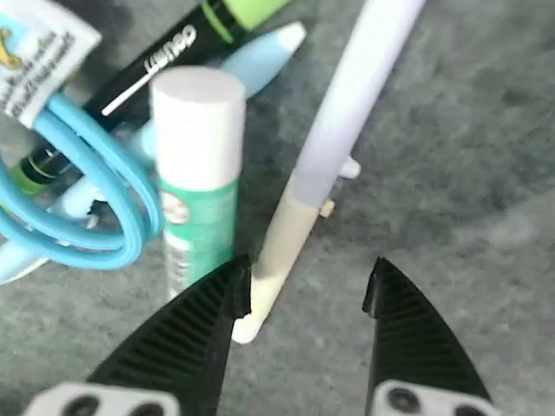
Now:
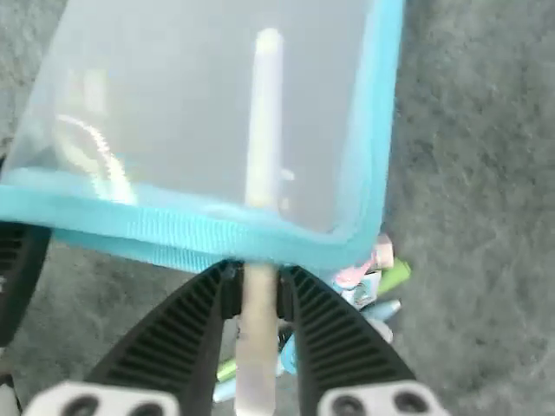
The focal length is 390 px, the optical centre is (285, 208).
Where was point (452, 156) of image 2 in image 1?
out of view
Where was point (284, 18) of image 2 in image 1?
out of view
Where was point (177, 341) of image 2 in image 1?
on the gripper
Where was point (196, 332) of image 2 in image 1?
on the gripper
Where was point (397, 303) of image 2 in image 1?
[293, 29]
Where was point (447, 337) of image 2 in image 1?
[434, 106]
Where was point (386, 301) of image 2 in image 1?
[269, 31]
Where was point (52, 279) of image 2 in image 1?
out of view
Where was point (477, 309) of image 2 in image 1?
[513, 16]
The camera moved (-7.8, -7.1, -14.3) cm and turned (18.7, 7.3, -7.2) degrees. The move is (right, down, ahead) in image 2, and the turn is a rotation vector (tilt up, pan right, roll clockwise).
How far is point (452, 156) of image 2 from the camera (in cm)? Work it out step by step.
In image 1: out of view, so can't triangulate
Estimated depth: about 23.3 cm
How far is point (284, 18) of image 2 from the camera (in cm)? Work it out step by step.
In image 1: out of view, so can't triangulate
Estimated depth: about 20.2 cm
